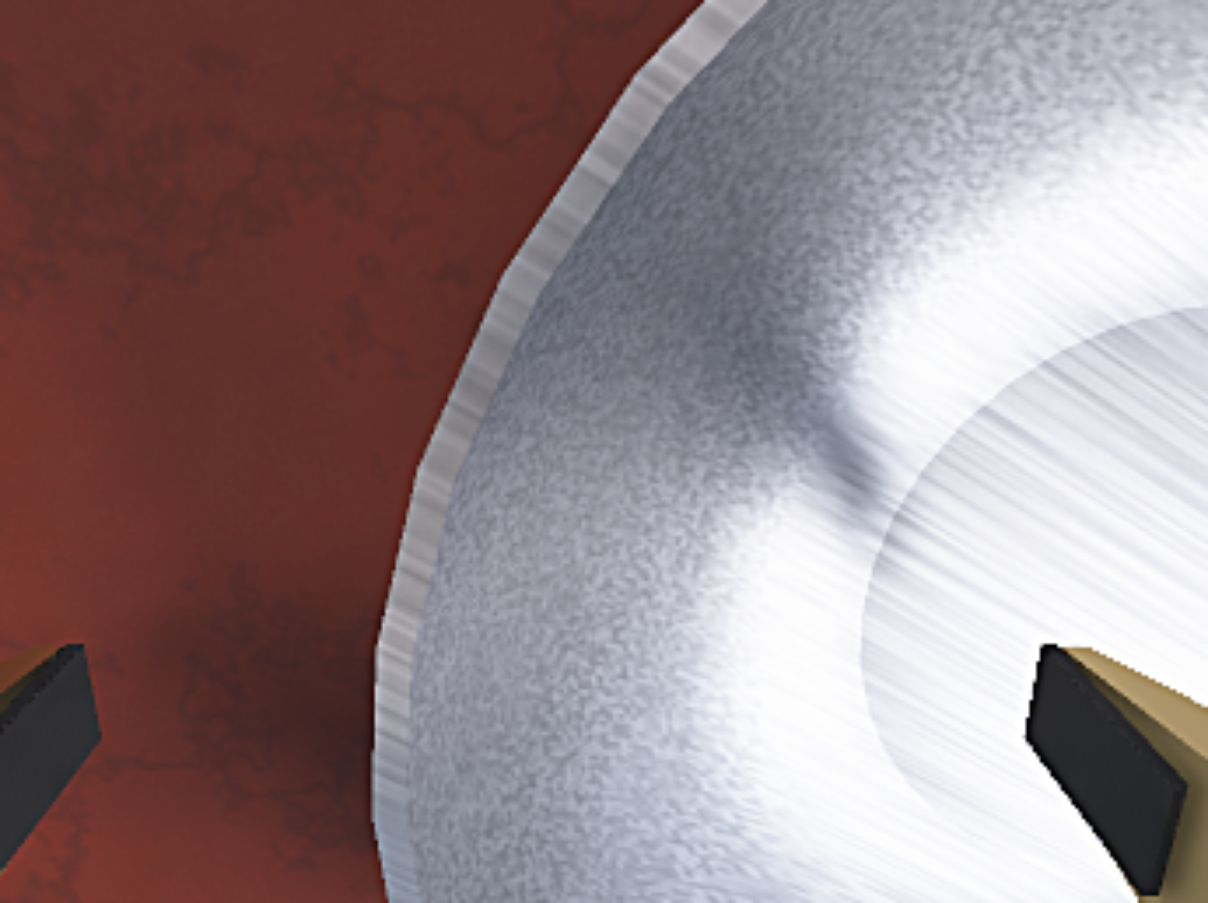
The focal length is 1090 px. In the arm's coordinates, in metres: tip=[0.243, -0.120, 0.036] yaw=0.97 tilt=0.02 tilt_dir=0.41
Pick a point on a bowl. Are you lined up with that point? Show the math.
Bowl: pixel (996, 393)
Spot straight below the gripper: (565, 690)
Offset right in the image ≈ 0.051 m
Offset up in the image ≈ 0.029 m
Image right, in the arm's axes = (cos(yaw), sin(yaw)) = (cos(0.97), sin(0.97)) = (0.565, 0.825)
Image up, in the arm's axes = (-sin(yaw), cos(yaw)) = (-0.825, 0.565)
Move = offset right * image right + offset up * image up = 0.051 * (0.565, 0.825) + 0.029 * (-0.825, 0.565) = (0.005, 0.058) m
Goal = tip + move = (0.243, -0.120) + (0.005, 0.058) = (0.248, -0.062) m
Length of the move = sqrt(0.005^2 + 0.058^2) = 0.058 m
Lined up (within 0.02 m)? 0.058 >= 0.02, so no
